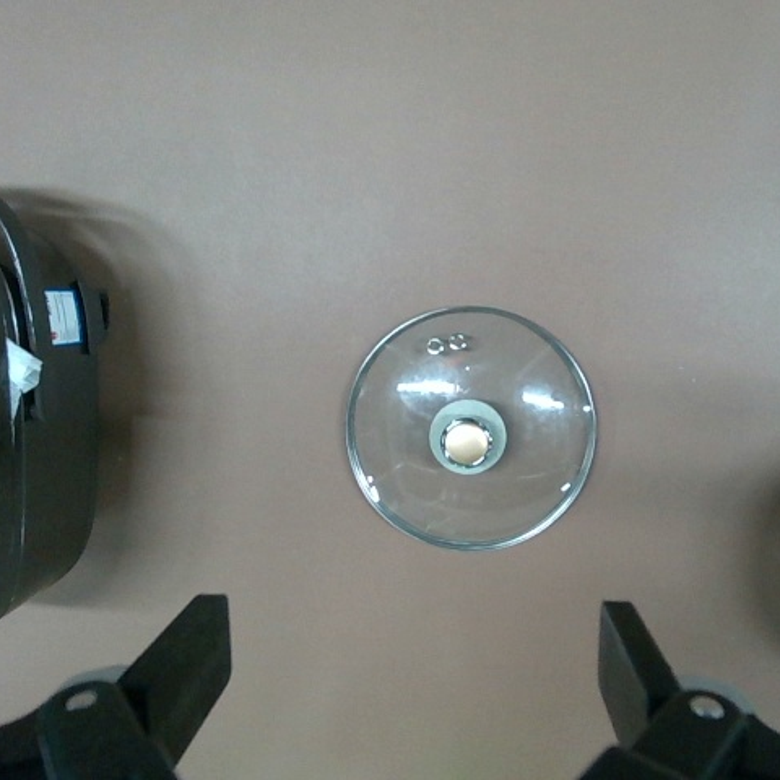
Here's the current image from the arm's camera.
I'm curious how wide the lid seen at column 470, row 426 is.
Answer:
240 millimetres.
